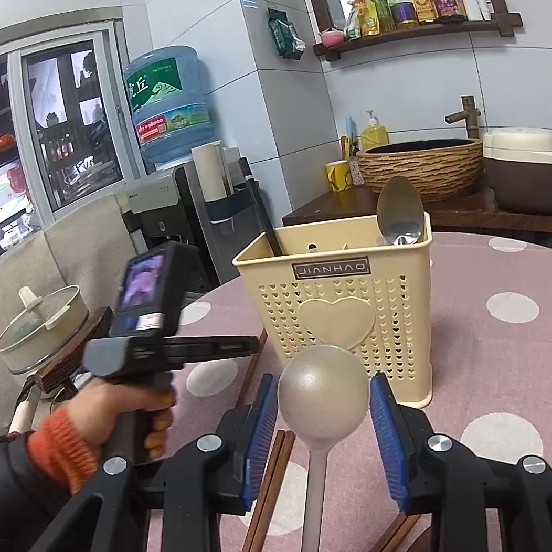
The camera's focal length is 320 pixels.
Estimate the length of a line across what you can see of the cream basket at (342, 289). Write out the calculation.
Physical span: about 12.9 cm
Edge pixels: (257, 310), (429, 310)
Span in the image = 429 - 257 = 172 px
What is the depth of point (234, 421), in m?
0.09
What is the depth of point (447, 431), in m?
0.24
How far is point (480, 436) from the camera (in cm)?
22.2
